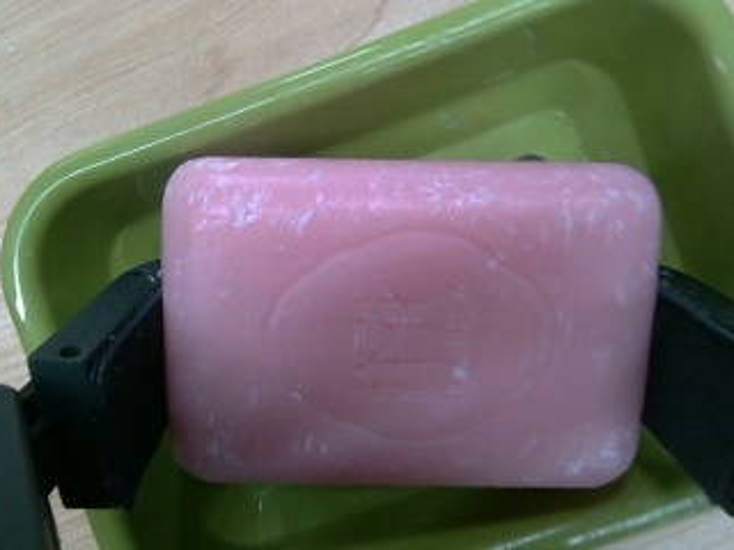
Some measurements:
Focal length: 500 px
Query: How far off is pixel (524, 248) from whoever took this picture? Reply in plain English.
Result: The estimated depth of pixel (524, 248) from the camera is 68 mm.
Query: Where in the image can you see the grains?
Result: I don't see the grains anywhere in the frame.
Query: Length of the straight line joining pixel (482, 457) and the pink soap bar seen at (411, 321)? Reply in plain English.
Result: The pink soap bar seen at (411, 321) lies at a distance from pixel (482, 457) of about 23 mm.
